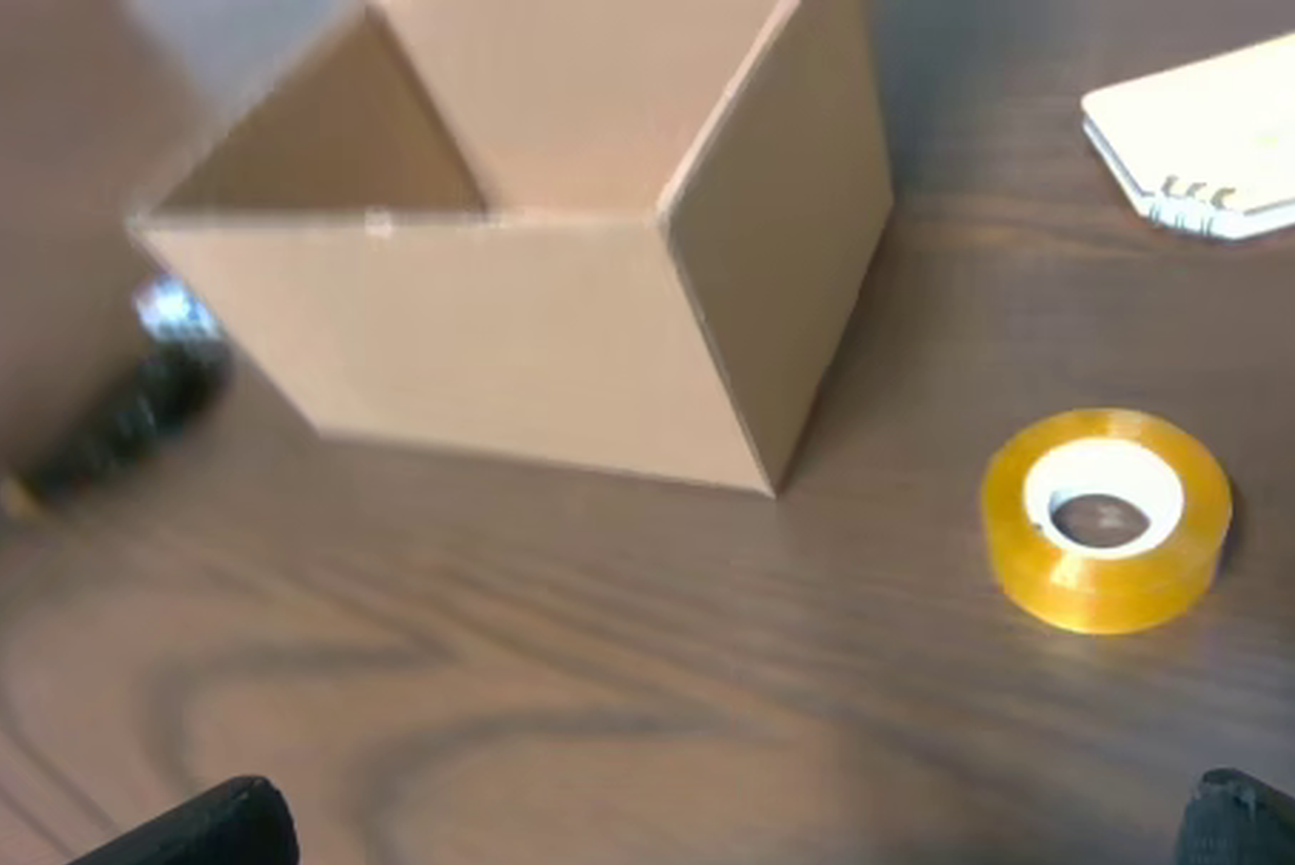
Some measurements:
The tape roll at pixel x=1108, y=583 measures 2.1 inches across.
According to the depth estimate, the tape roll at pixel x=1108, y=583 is 8.2 inches from the camera.
